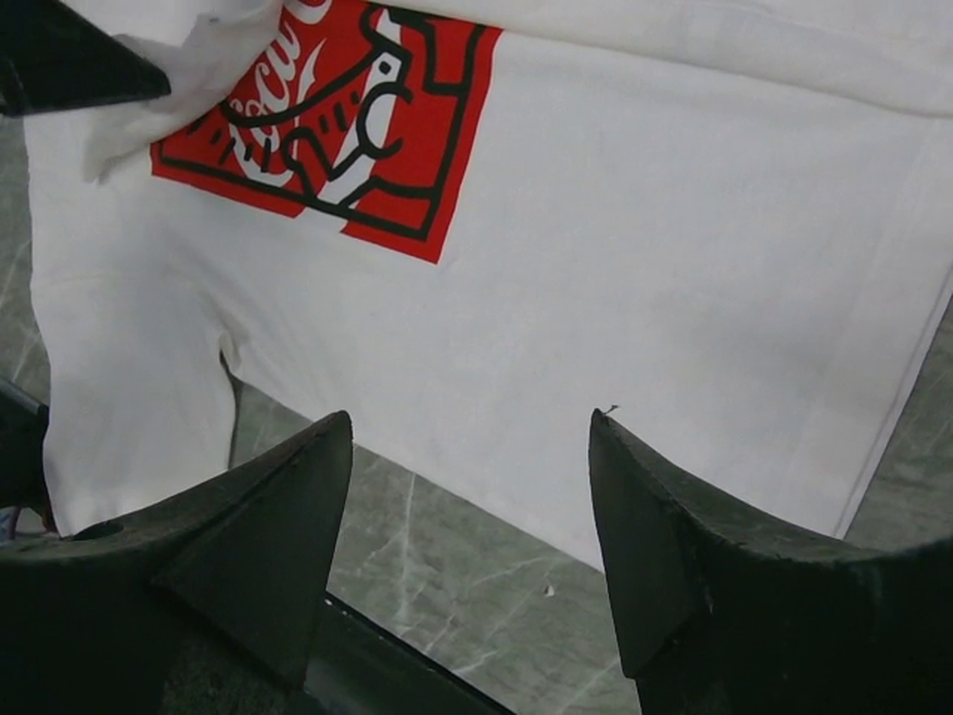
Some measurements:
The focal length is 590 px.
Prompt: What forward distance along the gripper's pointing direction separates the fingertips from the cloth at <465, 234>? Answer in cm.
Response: Roughly 17.0 centimeters.

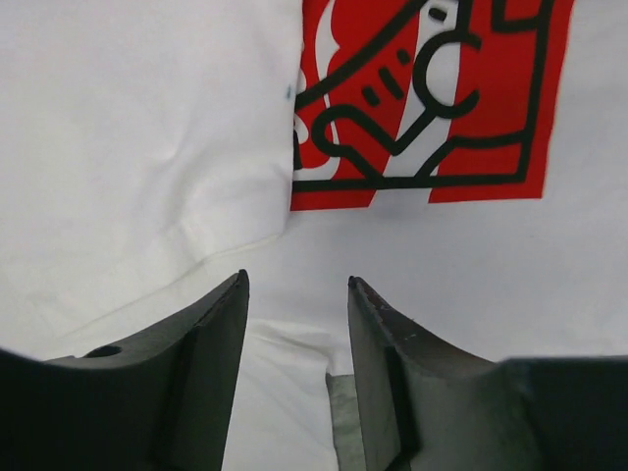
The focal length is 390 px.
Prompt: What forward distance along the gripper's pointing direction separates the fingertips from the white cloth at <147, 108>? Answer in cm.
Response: Roughly 9.6 centimeters.

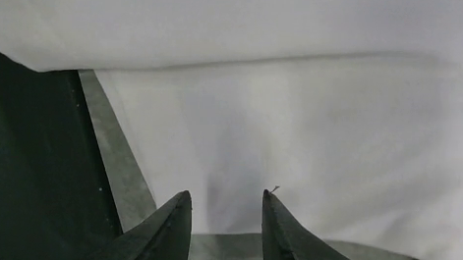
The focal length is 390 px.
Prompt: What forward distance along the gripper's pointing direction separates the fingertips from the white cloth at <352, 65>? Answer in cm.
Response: Roughly 5.9 centimeters.

